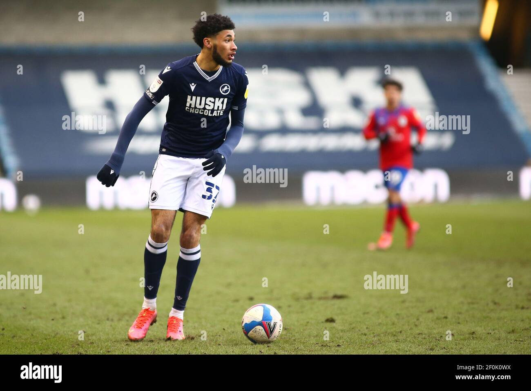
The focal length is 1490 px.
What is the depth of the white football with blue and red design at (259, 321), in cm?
954.7
